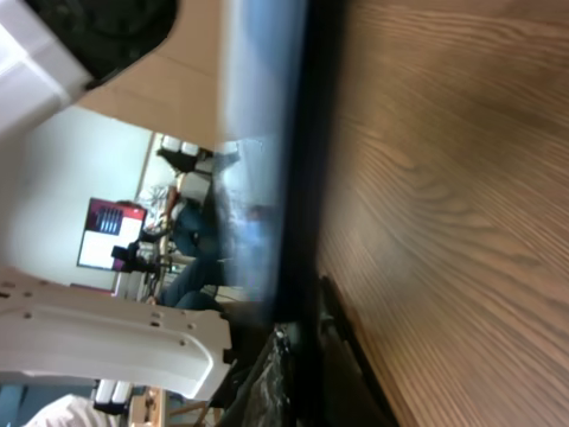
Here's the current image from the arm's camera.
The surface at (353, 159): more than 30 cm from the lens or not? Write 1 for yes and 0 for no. 1
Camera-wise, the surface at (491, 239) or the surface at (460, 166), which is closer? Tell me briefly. The surface at (491, 239), I think.
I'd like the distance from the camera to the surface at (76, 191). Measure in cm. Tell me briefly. The depth is 424.7 cm.
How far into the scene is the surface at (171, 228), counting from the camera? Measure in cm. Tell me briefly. Its depth is about 382.4 cm.
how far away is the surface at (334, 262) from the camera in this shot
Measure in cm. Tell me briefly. It's about 53.6 cm away.
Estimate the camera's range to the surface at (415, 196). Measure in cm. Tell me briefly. I'd say 40.7 cm.
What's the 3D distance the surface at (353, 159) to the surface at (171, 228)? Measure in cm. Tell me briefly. Looks like 348.7 cm.
